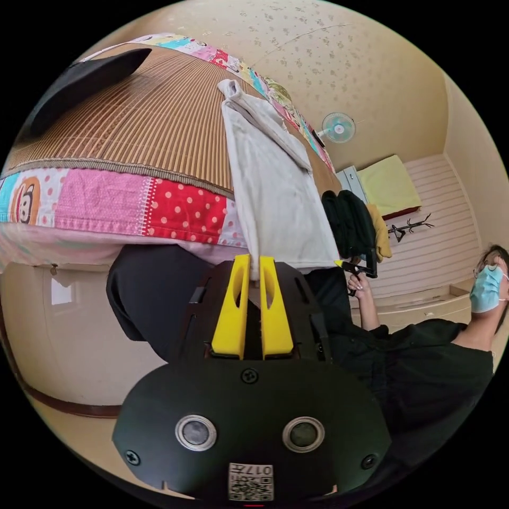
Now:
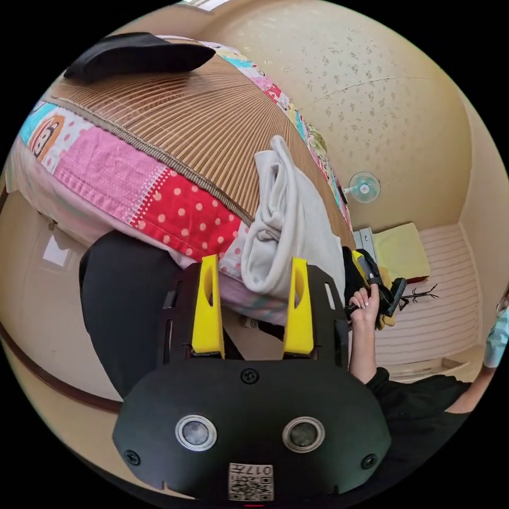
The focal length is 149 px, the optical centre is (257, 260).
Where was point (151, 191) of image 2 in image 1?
[148, 202]
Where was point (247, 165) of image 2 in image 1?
[216, 146]
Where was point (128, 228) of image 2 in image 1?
[141, 238]
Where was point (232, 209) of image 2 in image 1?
[216, 191]
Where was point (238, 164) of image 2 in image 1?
[208, 149]
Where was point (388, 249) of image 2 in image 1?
[375, 185]
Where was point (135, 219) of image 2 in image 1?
[145, 229]
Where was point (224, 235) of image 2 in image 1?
[216, 214]
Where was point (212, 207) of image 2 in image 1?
[199, 196]
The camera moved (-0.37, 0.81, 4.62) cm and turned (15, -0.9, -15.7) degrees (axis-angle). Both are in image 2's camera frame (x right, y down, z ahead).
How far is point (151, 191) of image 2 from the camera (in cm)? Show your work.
In image 1: (148, 202)
Lens distortion: too large to triangulate
Depth by eye: about 12.6 cm
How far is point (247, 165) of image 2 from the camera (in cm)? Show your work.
In image 1: (216, 146)
Lens distortion: too large to triangulate
Depth by eye: about 24.3 cm
